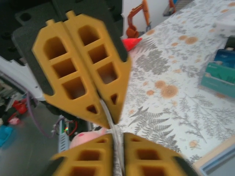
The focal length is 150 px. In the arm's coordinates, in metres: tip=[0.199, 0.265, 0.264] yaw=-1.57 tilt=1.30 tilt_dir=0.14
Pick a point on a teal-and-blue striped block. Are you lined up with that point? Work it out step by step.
Teal-and-blue striped block: pixel (220, 71)
Where the gripper would land if it went straight down: (118, 140)
Gap right in the picture ≈ 0.155 m
Gap up in the picture ≈ 0.214 m
Picture right, in the arm's axes = (cos(yaw), sin(yaw)) = (cos(-1.57), sin(-1.57)) = (0.001, -1.000)
Picture up, in the arm's axes = (-sin(yaw), cos(yaw)) = (1.000, 0.001)
Move = gap right × picture right + gap up × picture up = 0.155 × (0.001, -1.000) + 0.214 × (1.000, 0.001) = (0.214, -0.155) m
New position = tip + move = (0.199, 0.265) + (0.214, -0.155) = (0.413, 0.110) m
Distance to move = √(0.214² + (-0.155)²) = 0.264 m
Lined up (within 0.02 m)? 0.264 ≥ 0.02, so no
